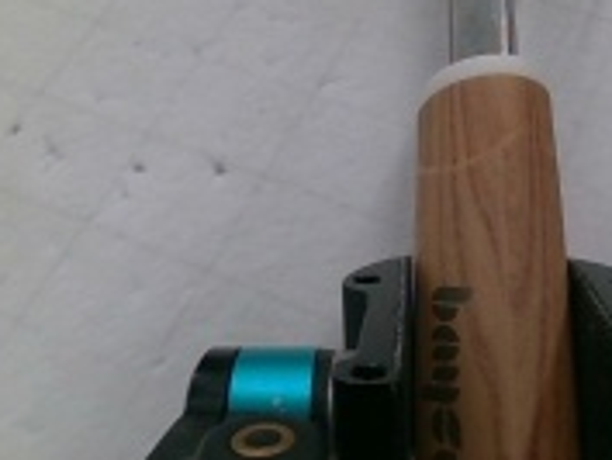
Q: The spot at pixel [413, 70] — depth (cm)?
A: about 14.4 cm
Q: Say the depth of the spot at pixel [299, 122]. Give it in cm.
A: about 14.1 cm
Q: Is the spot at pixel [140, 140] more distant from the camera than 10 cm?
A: yes
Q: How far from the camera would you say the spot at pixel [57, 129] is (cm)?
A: about 14.7 cm
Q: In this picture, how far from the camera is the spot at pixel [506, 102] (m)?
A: about 0.095 m
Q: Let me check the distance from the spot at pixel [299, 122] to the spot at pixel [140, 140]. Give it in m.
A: about 0.029 m
